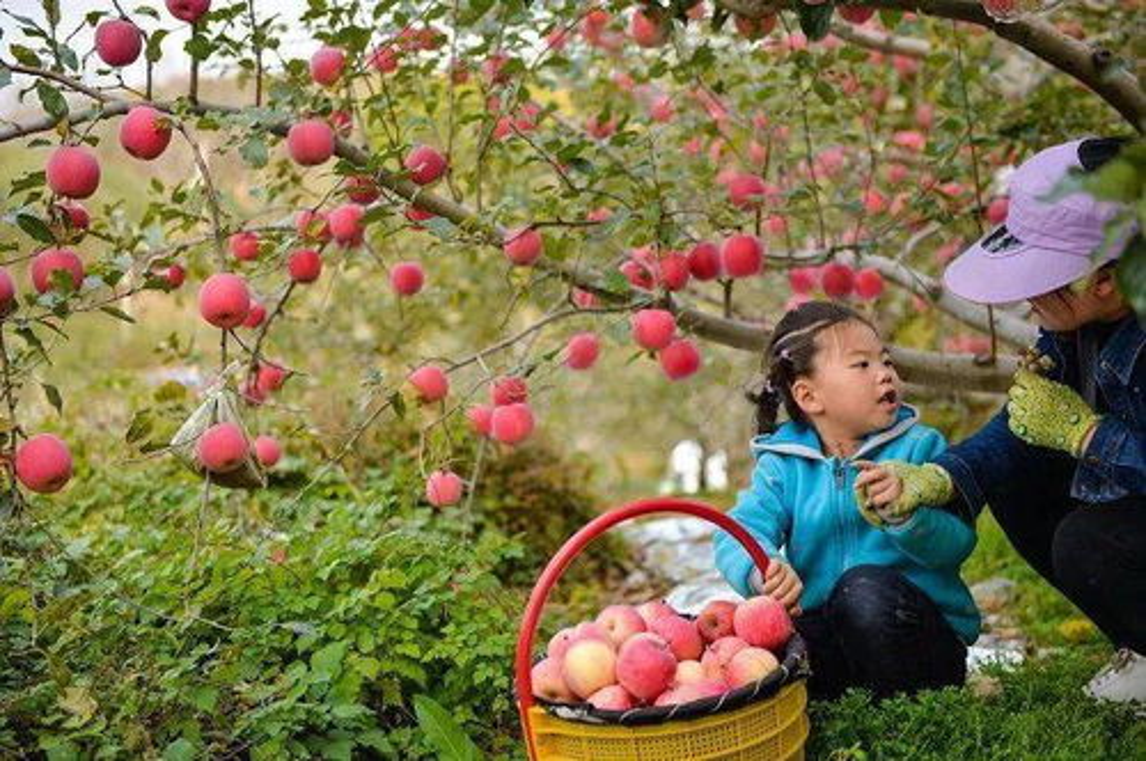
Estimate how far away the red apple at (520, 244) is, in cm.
302.9
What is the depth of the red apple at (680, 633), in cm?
234.0
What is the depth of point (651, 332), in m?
3.006
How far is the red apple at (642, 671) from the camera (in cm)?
215.2
